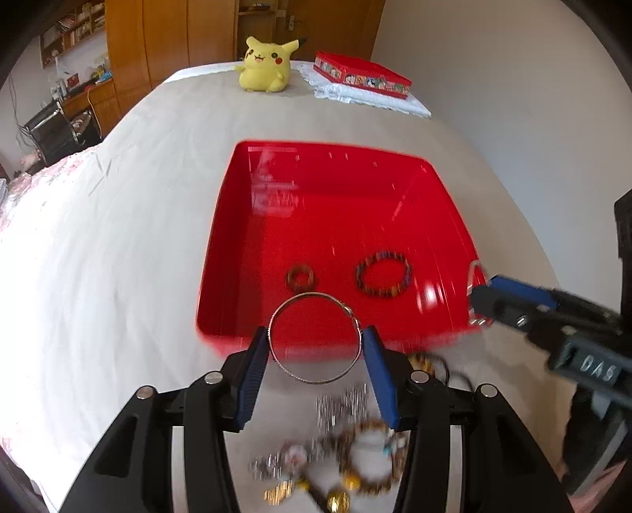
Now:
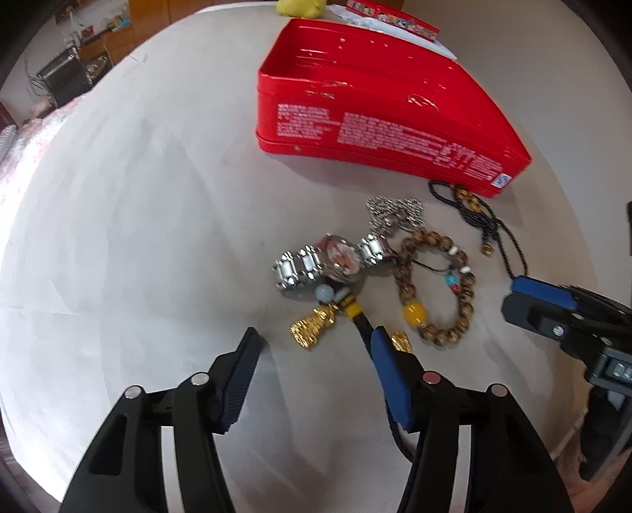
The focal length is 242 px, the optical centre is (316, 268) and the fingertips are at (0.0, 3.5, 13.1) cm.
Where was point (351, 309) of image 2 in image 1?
[303, 484]
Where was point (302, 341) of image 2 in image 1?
[270, 502]
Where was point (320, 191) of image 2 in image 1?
[275, 398]
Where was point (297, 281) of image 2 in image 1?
[263, 469]
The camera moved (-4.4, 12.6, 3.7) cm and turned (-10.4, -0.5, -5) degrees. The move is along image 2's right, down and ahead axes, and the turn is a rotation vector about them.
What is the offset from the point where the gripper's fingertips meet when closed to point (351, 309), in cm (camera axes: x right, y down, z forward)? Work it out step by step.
In image 1: (303, 484)
Lens distortion: too large to triangulate
Estimated depth ≈ 13.1 cm
Right of the camera = (x − centre x) × depth ÷ focal length = (351 − 316) × 13.1 ÷ 242 = 1.9 cm
Down from the camera = (y − centre y) × depth ÷ focal length = (309 − 268) × 13.1 ÷ 242 = 2.2 cm
Offset = (right, down, depth) − fingertips = (1.9, 2.2, 13.1) − (0.0, 3.5, 13.1) = (1.9, -1.3, 0.0) cm
Between the fingers? maybe
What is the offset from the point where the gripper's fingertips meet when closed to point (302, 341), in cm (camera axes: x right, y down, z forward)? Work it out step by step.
In image 1: (270, 502)
Lens distortion: too large to triangulate
Estimated depth ≈ 12.5 cm
Right of the camera = (x − centre x) × depth ÷ focal length = (302 − 316) × 12.5 ÷ 242 = -0.7 cm
Down from the camera = (y − centre y) × depth ÷ focal length = (341 − 268) × 12.5 ÷ 242 = 3.8 cm
Offset = (right, down, depth) − fingertips = (-0.7, 3.8, 12.5) − (0.0, 3.5, 13.1) = (-0.7, 0.3, -0.6) cm
Between the fingers? yes
